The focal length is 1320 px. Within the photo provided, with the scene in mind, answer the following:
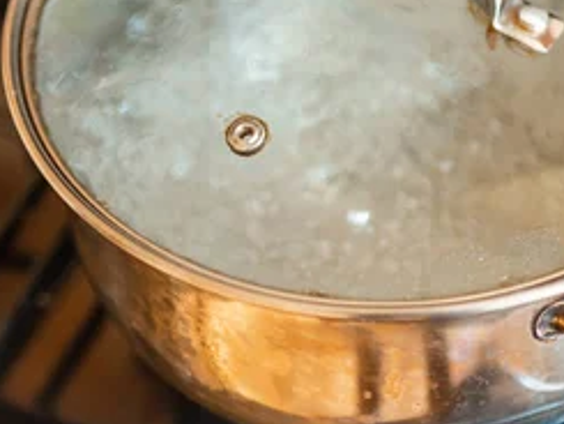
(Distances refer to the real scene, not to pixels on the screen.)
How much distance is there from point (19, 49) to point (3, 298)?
0.18 meters

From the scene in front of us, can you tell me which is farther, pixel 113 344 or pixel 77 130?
pixel 113 344

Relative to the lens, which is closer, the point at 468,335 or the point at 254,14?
the point at 468,335

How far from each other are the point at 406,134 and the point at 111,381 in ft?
0.69

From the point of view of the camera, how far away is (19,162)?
73 centimetres

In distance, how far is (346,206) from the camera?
490mm

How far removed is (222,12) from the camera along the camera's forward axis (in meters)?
0.55

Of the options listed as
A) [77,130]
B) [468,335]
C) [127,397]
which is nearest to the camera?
[468,335]

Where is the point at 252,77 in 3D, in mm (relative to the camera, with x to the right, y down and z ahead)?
(-12, -54, 530)

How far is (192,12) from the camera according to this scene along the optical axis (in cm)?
56

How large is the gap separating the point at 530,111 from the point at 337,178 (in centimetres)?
8

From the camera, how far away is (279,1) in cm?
55

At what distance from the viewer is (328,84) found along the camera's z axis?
1.72 ft

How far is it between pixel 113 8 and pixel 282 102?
93mm

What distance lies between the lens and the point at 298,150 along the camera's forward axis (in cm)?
51

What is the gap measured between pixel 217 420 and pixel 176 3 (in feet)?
0.63

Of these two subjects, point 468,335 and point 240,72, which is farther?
point 240,72

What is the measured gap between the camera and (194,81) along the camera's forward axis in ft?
1.75

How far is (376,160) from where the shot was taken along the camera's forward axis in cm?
50

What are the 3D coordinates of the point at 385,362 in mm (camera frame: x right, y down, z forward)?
(35, 51, 451)

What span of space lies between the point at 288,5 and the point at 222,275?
5.9 inches

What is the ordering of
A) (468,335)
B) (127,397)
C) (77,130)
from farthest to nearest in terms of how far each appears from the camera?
(127,397) > (77,130) > (468,335)

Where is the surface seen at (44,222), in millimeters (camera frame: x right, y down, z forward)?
(-123, 5, 698)
